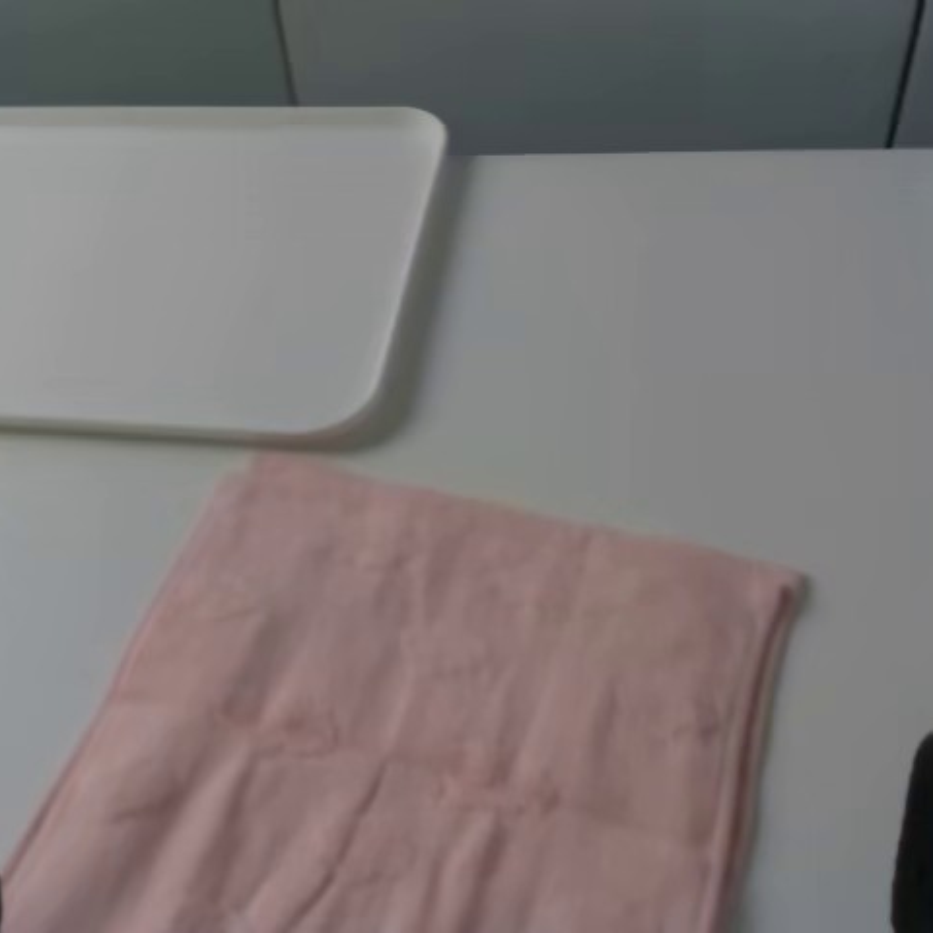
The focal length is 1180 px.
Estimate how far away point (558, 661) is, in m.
0.429
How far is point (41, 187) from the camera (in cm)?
63.2
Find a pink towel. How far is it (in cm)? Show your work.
Location: (397, 710)
Edges: (110, 687), (745, 824)
Apparent size = sqrt((745 - 110)**2 + (824 - 687)**2) = 650 px
Physical size ~ 23.0 cm
Depth = focal length * physical size / apparent size = 1180 * 23.0 / 650 = 41.8 cm
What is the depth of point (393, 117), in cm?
63.3
